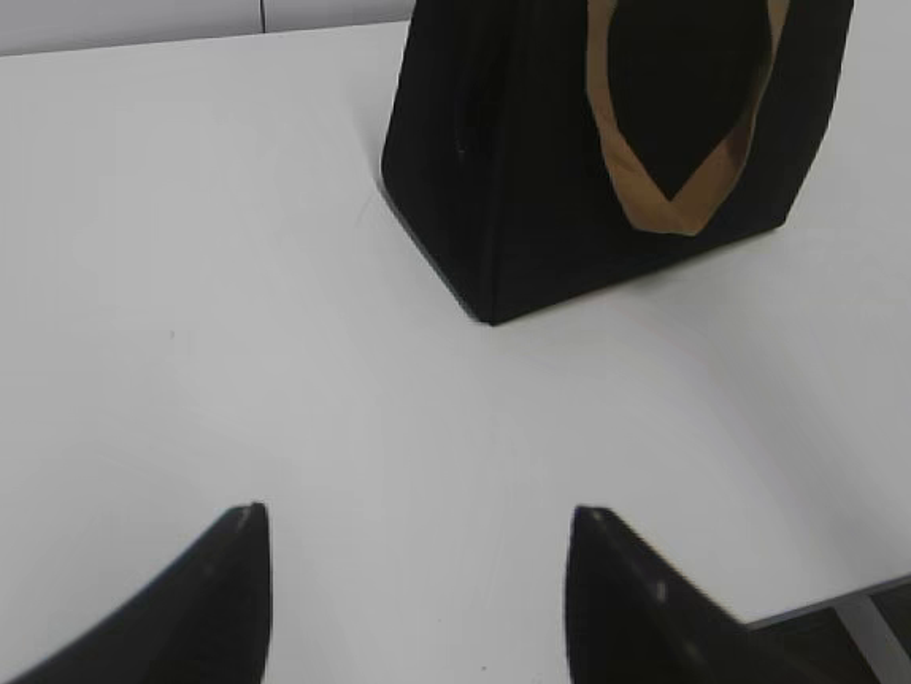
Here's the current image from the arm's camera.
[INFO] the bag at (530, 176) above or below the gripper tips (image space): above
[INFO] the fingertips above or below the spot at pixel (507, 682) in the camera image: above
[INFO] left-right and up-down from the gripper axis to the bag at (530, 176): right by 6.3 cm and up by 1.5 cm
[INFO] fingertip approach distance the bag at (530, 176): 32.1 cm
